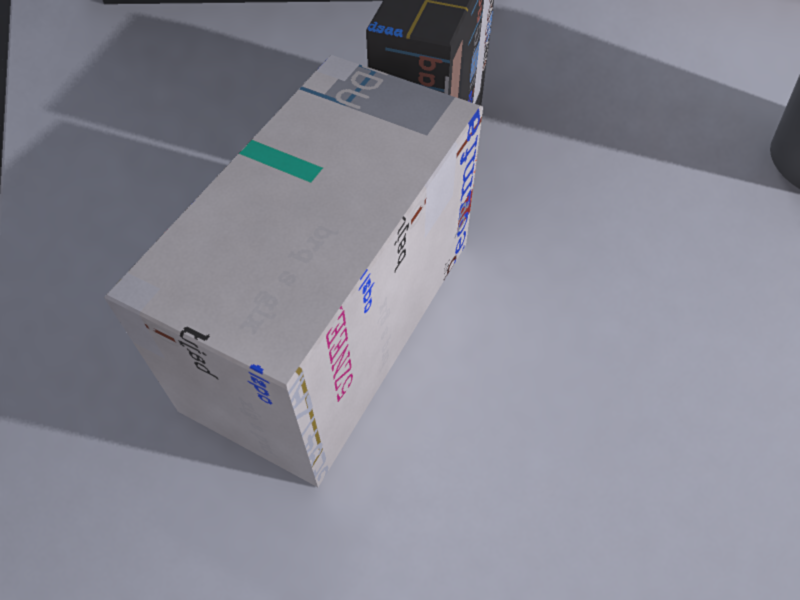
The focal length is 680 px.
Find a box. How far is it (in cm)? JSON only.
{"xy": [307, 263], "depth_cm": 19.3}
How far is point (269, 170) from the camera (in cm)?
21.3
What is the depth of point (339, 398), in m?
0.214
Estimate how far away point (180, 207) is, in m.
0.306
